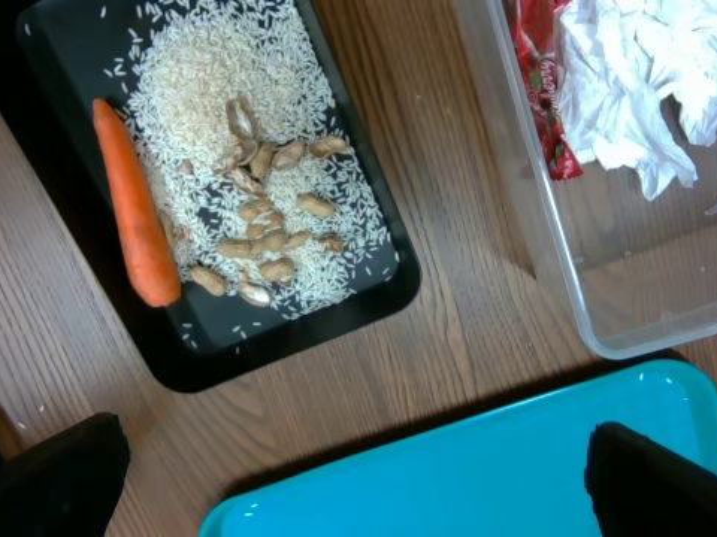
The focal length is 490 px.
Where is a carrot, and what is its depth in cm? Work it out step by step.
Pixel: (150, 260)
Opposite edges: (94, 103), (164, 304)
Apparent size = sqrt((164 - 94)^2 + (304 - 103)^2) = 213 px
Real size ≈ 13.3 cm
Depth = focal length * real size / apparent size = 490 * 13.3 / 213 = 30.6 cm
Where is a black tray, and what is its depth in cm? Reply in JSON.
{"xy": [50, 121], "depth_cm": 30.2}
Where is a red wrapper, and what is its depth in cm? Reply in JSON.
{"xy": [525, 29], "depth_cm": 27.3}
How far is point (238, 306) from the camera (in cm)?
34.3
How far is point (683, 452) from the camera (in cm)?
38.5
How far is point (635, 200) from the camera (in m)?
0.335
